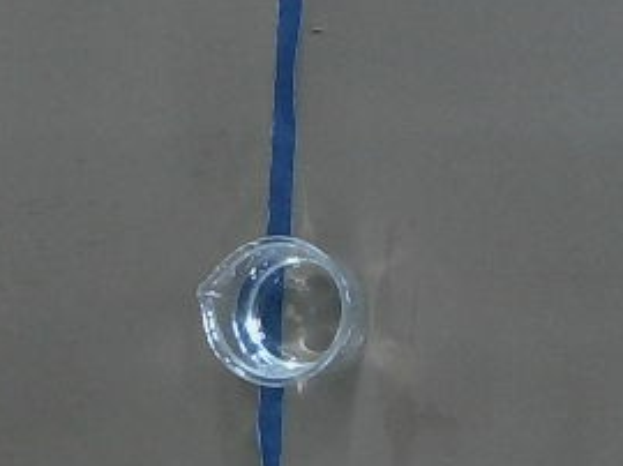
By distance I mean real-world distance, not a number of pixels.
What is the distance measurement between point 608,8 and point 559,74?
0.032 metres

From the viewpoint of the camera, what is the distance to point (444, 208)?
16.15 inches

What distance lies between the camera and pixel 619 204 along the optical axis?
1.299ft

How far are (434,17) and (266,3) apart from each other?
2.73 inches

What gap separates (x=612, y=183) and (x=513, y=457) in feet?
0.358

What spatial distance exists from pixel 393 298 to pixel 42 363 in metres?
0.144

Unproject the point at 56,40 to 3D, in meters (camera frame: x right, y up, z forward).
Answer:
(-0.106, 0.081, 0.450)

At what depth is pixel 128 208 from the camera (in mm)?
438

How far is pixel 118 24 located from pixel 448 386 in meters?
0.200

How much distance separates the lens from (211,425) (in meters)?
0.424

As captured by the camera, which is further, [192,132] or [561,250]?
[192,132]

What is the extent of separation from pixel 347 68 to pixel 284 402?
0.133 m

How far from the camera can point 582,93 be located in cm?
40.2

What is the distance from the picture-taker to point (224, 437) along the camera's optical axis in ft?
1.385

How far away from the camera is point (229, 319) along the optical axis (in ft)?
1.260

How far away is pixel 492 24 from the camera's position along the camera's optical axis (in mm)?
411

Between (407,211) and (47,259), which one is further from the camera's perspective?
(47,259)

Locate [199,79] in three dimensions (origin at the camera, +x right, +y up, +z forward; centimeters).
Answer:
(-4.5, 6.3, 43.5)

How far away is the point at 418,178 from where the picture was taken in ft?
1.356

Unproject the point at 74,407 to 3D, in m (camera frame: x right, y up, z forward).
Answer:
(-0.093, -0.068, 0.436)
